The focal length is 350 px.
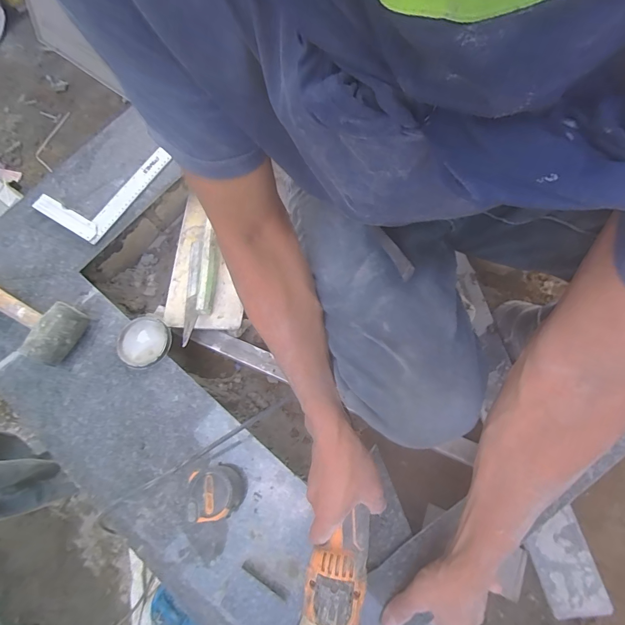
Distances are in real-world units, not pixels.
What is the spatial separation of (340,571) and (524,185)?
16.04 inches

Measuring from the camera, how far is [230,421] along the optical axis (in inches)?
22.13

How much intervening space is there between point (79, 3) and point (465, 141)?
18.7 centimetres

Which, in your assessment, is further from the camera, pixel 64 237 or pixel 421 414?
pixel 64 237

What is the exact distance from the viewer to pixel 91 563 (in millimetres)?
1470

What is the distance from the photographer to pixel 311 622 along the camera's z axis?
369mm

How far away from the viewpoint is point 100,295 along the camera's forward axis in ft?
2.108

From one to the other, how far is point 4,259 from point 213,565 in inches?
26.70

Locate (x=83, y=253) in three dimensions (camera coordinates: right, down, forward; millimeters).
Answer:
(-440, -114, 679)

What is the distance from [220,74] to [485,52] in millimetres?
137

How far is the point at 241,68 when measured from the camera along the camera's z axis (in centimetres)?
18.2

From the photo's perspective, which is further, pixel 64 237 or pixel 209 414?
pixel 64 237

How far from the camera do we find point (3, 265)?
681 mm

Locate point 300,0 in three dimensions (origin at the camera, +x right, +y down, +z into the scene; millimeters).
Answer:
(-4, -110, 125)

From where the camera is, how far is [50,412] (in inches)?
23.00

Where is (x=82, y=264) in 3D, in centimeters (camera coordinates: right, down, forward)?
(-44.0, -9.1, 67.6)

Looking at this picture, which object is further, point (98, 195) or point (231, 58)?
point (98, 195)

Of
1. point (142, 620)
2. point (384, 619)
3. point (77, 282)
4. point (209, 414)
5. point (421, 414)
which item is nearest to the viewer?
point (421, 414)

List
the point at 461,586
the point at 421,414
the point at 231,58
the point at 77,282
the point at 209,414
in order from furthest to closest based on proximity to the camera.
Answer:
1. the point at 77,282
2. the point at 209,414
3. the point at 461,586
4. the point at 421,414
5. the point at 231,58

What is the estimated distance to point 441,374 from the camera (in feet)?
1.075

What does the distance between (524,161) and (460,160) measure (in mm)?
24

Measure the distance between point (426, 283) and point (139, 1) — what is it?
11.86 inches

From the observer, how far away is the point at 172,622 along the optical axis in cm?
131.8
